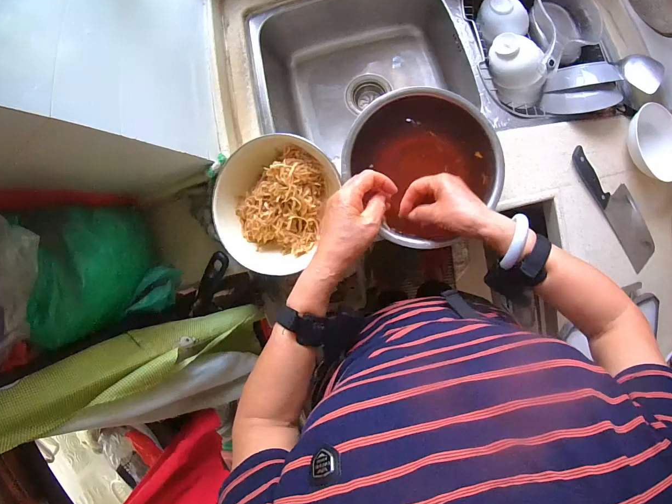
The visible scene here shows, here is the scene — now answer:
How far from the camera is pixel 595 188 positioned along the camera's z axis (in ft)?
1.485

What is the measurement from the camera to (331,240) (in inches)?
14.27

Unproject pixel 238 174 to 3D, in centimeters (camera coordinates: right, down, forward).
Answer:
(-15.3, -11.8, 49.9)

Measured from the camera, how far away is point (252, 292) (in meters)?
0.673

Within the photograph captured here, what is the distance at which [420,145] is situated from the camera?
485 mm

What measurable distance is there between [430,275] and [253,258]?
0.861 m

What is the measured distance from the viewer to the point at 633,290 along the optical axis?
1.462 feet

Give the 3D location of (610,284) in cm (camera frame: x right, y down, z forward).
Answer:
(31.7, 4.4, 29.6)

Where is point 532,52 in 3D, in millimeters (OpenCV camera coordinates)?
(358, -364, 462)

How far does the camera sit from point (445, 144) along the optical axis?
48.5 cm

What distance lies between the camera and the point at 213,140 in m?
0.503

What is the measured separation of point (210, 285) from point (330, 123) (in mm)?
441

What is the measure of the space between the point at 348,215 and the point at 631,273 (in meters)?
0.561

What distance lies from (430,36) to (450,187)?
18.88 inches

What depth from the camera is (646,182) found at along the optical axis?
42.0 cm

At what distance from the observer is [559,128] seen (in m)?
0.466
